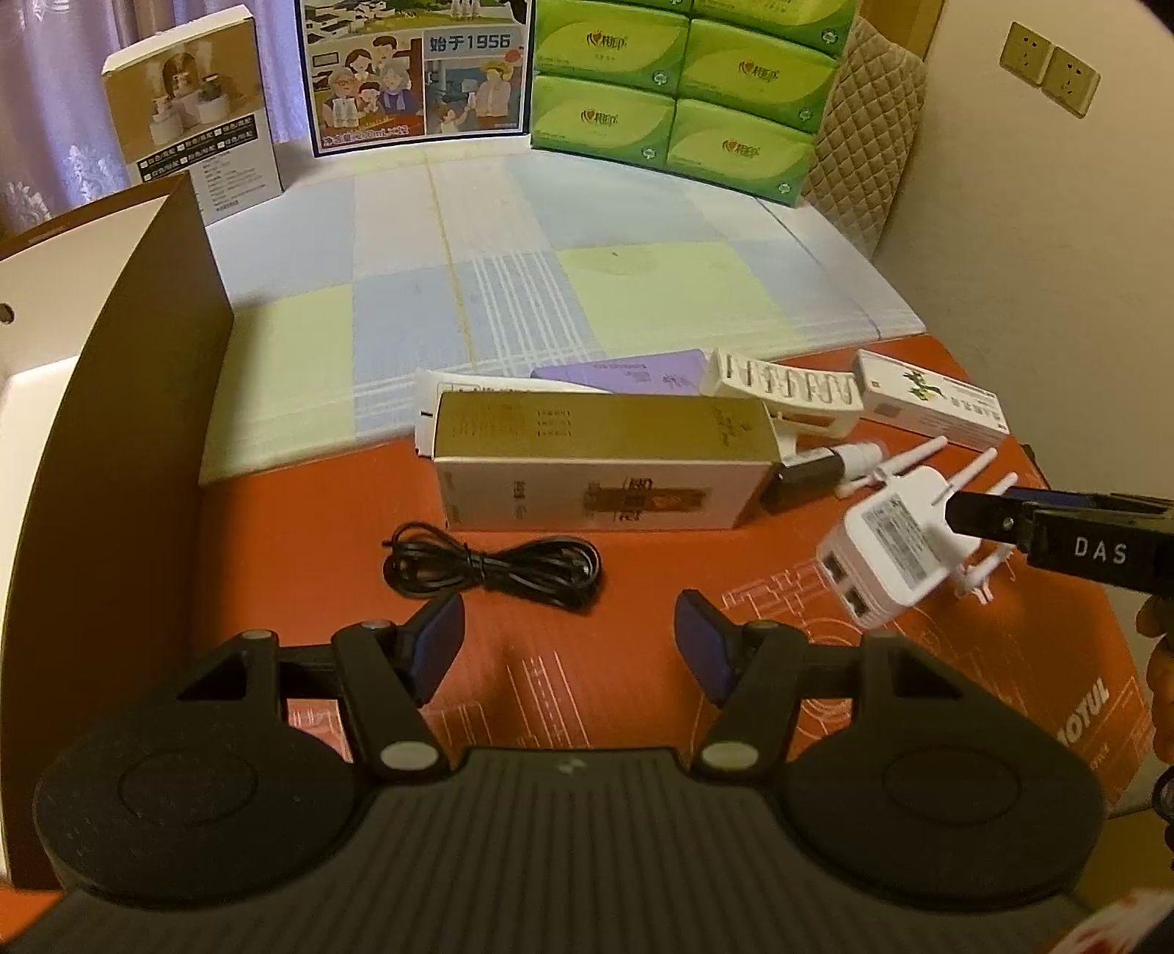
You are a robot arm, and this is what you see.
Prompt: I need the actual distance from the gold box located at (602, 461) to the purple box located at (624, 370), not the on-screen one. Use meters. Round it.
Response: 0.09

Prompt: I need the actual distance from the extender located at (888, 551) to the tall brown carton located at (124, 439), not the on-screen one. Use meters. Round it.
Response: 0.34

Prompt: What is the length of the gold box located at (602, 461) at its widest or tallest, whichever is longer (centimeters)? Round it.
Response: 14

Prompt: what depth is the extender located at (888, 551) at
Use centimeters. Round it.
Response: 22

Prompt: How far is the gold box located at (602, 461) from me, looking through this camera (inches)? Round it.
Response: 8

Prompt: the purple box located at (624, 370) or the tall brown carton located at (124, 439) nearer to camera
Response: tall brown carton

